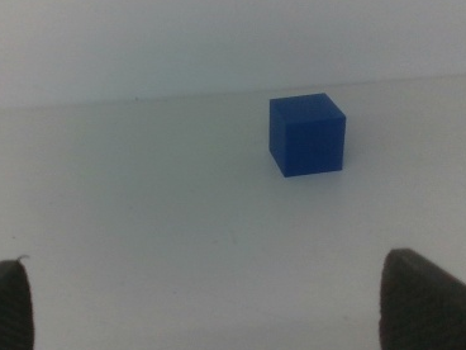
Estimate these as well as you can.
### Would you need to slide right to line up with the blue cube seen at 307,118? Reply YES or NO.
YES

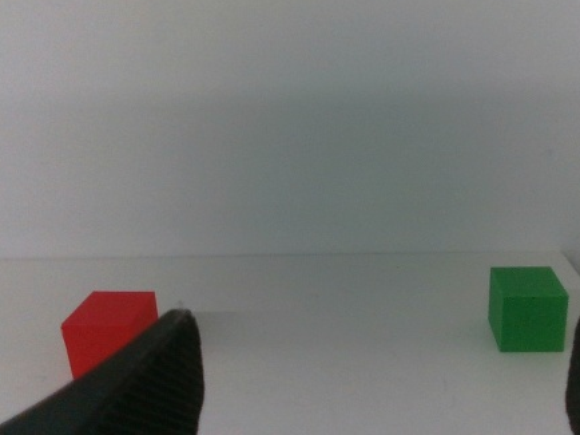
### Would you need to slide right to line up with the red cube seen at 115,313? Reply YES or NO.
NO

